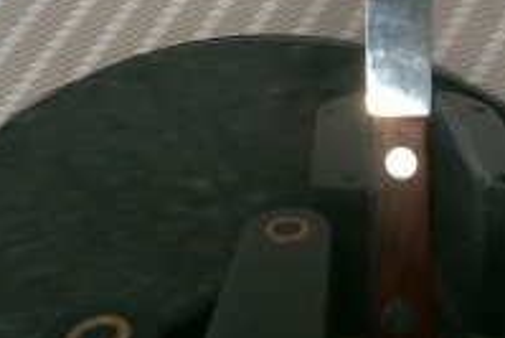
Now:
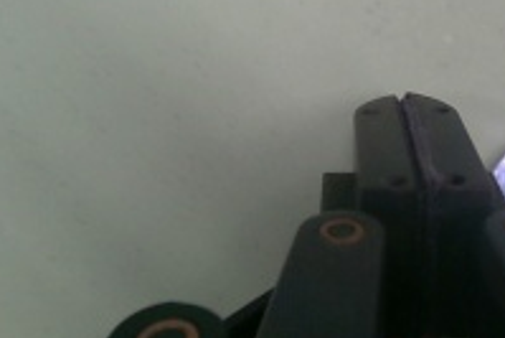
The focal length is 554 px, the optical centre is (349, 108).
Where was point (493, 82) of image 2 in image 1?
out of view
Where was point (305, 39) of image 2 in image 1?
out of view
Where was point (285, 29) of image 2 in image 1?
out of view
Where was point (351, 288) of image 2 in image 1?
on the gripper
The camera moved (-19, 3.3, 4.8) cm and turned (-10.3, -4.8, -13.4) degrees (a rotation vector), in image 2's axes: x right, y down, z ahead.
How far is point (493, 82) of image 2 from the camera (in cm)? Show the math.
Match in image 1: out of view, so can't triangulate
Estimated depth ≈ 11.5 cm
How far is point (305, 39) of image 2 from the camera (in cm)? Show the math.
Match in image 1: out of view, so can't triangulate
Estimated depth ≈ 11.9 cm
